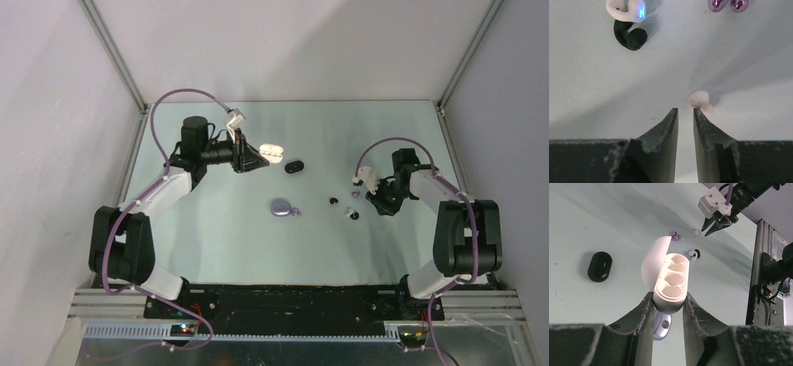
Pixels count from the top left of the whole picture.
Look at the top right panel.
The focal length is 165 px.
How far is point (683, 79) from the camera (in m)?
0.151
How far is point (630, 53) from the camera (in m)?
0.139
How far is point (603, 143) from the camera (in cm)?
3.4
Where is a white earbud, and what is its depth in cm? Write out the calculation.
Pixel: (699, 99)
Opposite edges: (689, 96), (713, 106)
Span in the image = √((713 - 689)² + (106 - 96)²) = 26 px
True span ≈ 2.6 cm
Depth = focal length × true span / span in the image = 165 × 2.6 / 26 = 16.5 cm
